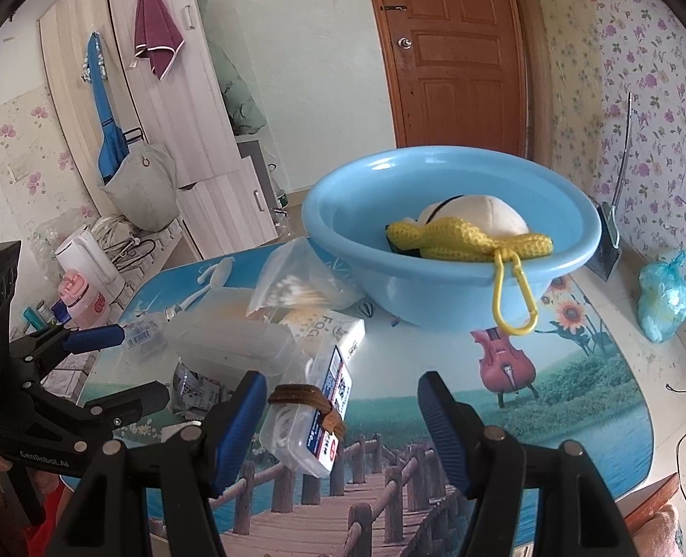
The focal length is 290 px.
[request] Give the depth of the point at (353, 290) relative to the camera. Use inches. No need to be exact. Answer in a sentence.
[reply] Relative to the camera, the point at (353, 290) sits at a depth of 11 inches.
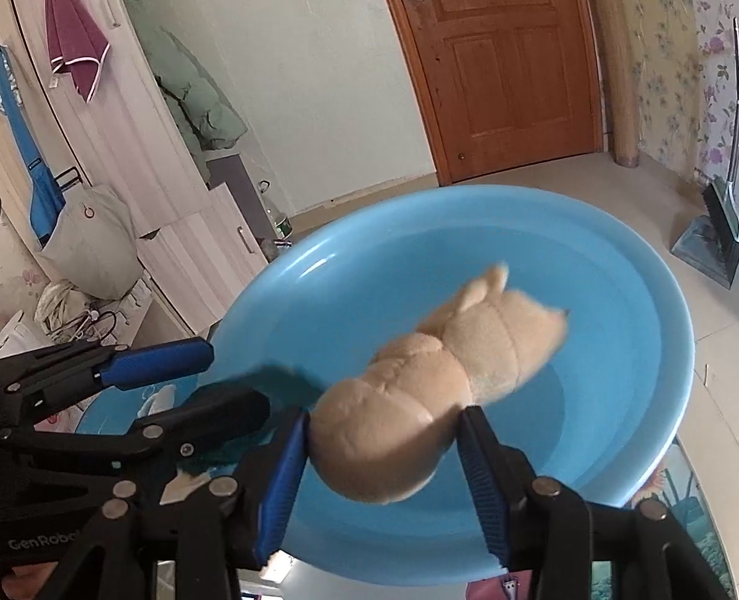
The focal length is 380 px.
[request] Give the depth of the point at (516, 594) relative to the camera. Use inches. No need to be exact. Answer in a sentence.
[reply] Relative to the camera, the point at (516, 594) sits at a depth of 5 inches.
